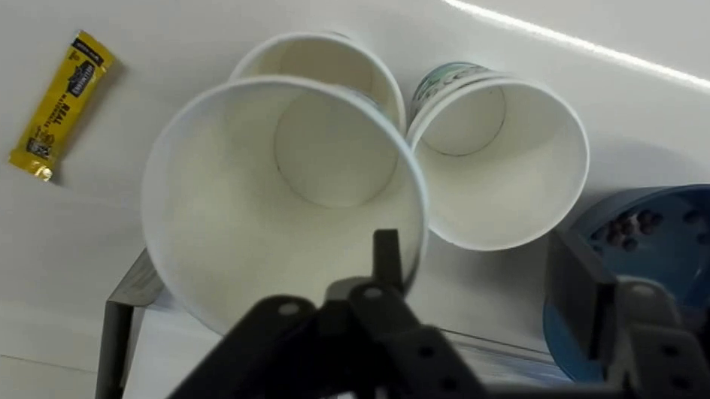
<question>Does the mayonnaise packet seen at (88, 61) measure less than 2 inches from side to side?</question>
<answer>Yes.</answer>
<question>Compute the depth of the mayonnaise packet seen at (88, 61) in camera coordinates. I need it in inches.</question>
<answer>13.8 inches.</answer>
